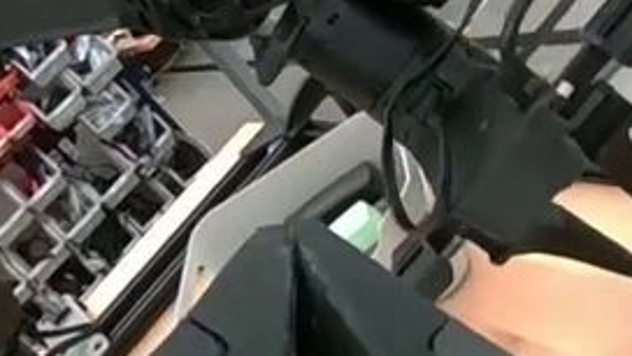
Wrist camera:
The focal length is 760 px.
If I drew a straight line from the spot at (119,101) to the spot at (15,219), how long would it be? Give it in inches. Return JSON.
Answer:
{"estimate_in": 19.6}
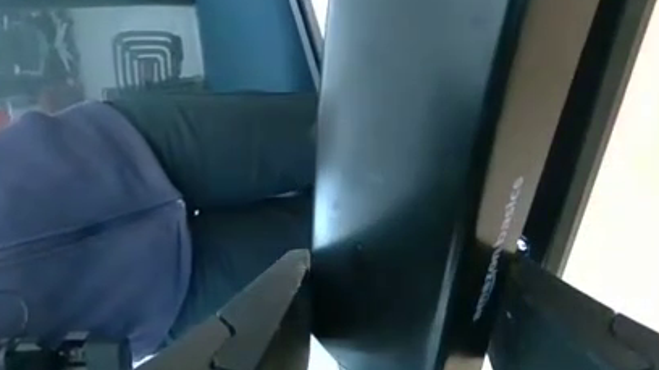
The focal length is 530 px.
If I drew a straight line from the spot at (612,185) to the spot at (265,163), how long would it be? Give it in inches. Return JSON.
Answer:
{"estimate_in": 21.7}
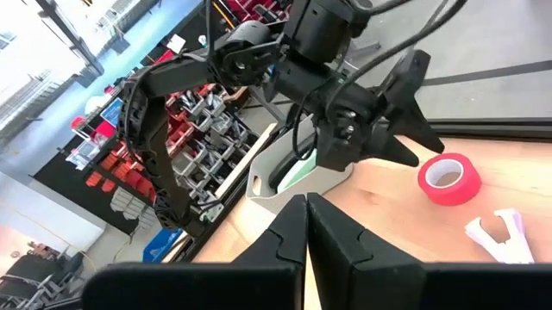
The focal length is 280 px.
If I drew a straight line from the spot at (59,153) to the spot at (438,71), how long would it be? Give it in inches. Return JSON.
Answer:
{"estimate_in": 197.8}
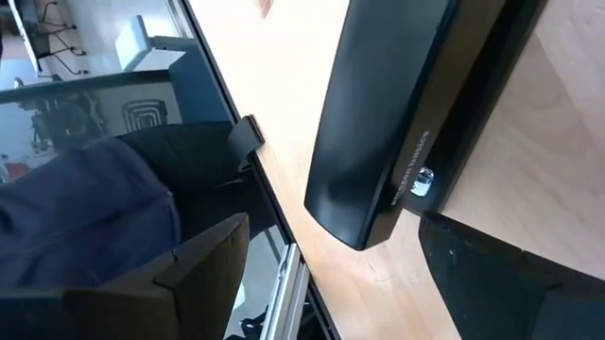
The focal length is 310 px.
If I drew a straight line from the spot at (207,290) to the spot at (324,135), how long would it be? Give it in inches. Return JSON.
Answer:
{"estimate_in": 2.3}
